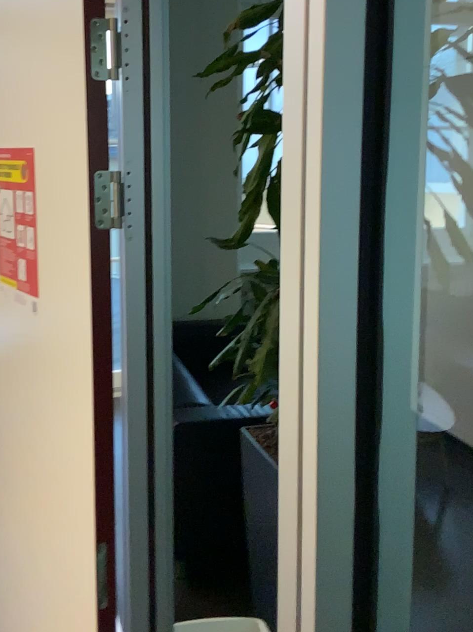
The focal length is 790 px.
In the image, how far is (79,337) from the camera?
1679 mm

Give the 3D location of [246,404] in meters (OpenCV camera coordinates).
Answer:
(0.03, 0.30, 2.73)

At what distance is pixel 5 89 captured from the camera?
186 cm

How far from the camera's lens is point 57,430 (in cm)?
180

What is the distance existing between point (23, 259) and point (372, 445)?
4.35 feet

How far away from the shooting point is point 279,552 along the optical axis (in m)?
0.72

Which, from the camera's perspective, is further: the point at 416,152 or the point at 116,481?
the point at 116,481

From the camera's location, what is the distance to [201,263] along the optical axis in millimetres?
4782

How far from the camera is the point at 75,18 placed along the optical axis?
1.54 m

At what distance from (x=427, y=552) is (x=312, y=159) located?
9.93 ft

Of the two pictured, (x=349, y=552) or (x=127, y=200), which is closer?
(x=349, y=552)

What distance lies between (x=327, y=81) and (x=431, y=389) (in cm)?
300

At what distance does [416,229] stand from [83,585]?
53.7 inches

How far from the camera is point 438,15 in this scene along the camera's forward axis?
7.80 feet

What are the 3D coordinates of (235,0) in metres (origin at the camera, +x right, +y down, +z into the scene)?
(-0.01, -1.77, 4.29)

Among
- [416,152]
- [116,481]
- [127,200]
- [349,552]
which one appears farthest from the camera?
[116,481]

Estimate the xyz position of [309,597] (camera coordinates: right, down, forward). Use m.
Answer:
(0.06, 0.23, 0.67)

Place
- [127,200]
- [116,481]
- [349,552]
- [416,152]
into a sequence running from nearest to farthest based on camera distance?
[416,152] → [349,552] → [127,200] → [116,481]

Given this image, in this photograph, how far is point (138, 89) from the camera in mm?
1522

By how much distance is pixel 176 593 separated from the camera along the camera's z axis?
315 centimetres

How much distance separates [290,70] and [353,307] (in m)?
0.21

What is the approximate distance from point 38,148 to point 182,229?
10.1ft
